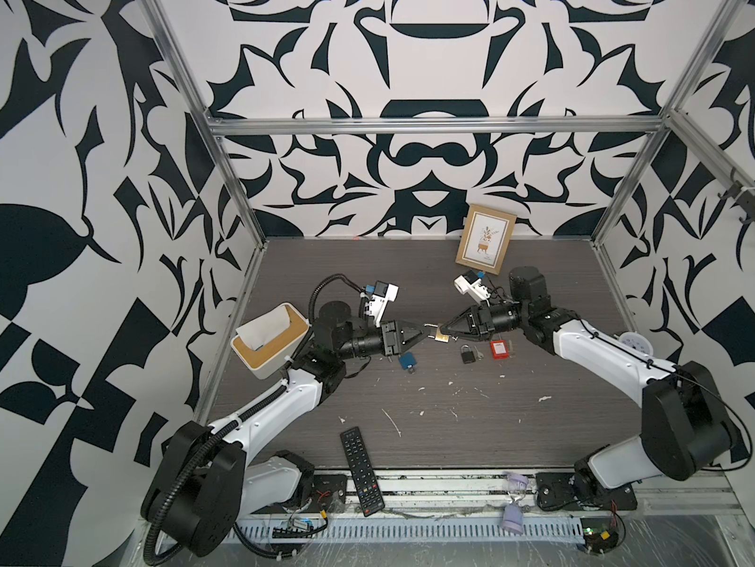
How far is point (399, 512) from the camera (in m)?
0.74
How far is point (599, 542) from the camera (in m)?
0.72
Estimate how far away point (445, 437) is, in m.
0.83
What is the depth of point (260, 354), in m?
0.91
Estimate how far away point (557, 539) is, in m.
0.71
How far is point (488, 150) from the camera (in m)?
1.04
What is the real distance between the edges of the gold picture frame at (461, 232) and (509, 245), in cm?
15.1
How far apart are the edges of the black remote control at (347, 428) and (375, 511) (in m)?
0.18
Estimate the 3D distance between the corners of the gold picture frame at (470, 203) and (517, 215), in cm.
14.8
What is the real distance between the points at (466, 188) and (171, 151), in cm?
79.5
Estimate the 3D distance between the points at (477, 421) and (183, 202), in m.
0.89
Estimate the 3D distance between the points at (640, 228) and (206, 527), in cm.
120.4
